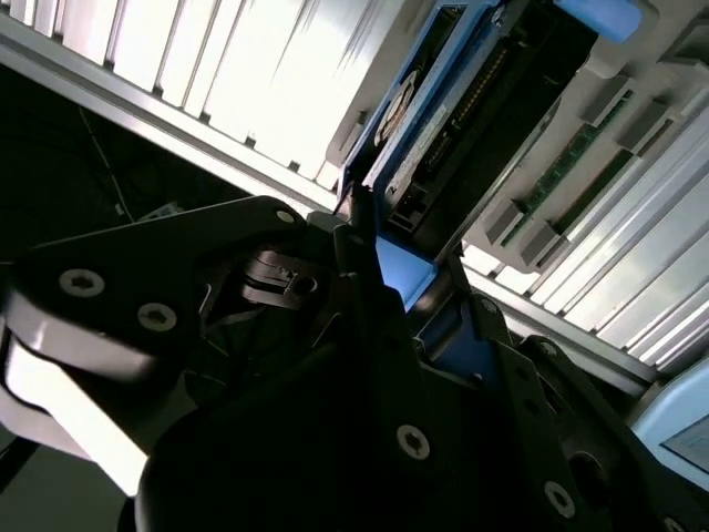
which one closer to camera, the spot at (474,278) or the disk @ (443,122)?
the disk @ (443,122)

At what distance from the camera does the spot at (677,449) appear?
43.0 centimetres

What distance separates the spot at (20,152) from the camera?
122.3 centimetres

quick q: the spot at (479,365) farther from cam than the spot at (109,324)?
yes

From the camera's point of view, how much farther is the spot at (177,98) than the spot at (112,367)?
27.2 centimetres

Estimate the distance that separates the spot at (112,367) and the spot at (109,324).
0.7 centimetres

